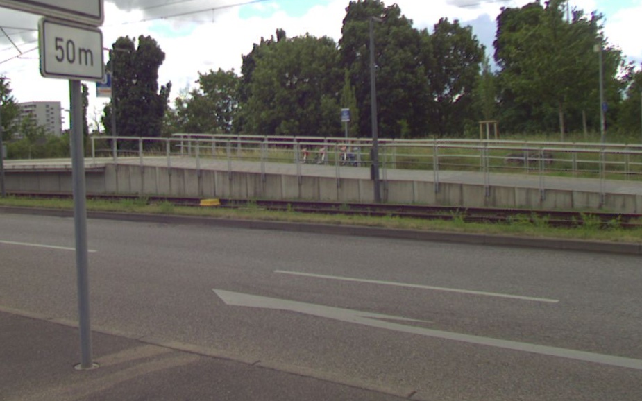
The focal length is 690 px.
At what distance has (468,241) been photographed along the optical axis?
34.8ft

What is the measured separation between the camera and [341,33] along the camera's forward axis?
1883 inches

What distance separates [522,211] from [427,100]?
100ft

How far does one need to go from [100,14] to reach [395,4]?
4434 centimetres

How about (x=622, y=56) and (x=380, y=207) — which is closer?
(x=380, y=207)

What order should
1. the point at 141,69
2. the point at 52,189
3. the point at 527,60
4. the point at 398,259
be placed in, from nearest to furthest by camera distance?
1. the point at 398,259
2. the point at 52,189
3. the point at 527,60
4. the point at 141,69

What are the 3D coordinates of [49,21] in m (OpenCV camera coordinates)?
(-1.53, -0.98, 3.68)

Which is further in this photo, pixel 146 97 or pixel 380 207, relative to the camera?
pixel 146 97

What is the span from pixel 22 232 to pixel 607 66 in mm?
26443

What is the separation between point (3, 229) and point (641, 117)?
34.8 m

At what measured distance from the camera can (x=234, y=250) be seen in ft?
32.5

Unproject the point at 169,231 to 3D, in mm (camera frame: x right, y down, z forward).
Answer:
(-2675, 541, 12033)

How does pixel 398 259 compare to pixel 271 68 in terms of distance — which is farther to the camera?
pixel 271 68

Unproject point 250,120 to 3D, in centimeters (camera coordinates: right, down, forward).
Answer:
(-463, -511, 4527)

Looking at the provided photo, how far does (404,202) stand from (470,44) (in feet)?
107

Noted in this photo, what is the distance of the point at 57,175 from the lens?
24.5 m

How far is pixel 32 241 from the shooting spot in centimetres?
1093

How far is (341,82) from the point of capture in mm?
45702

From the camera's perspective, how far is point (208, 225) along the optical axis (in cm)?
1277

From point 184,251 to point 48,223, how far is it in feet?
17.5

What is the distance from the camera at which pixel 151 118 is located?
55.2 m

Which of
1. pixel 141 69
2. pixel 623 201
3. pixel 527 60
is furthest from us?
pixel 141 69

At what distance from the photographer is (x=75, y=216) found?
47.2ft
